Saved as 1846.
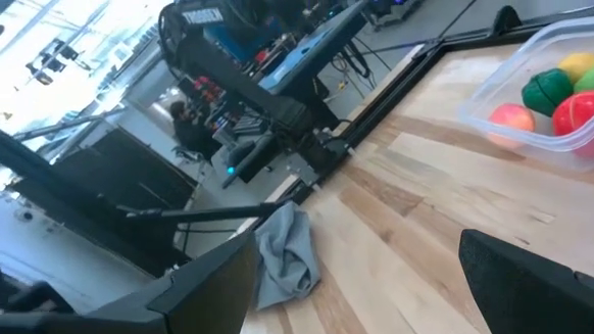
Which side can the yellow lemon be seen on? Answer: right
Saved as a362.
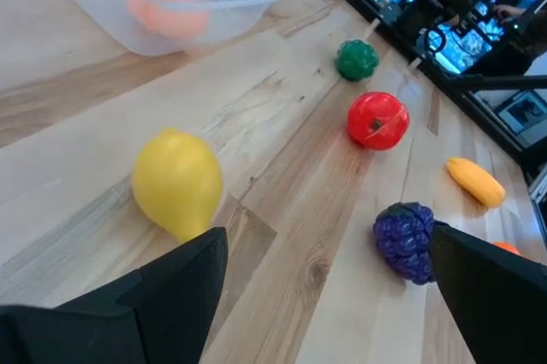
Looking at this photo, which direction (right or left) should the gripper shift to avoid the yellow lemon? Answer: right
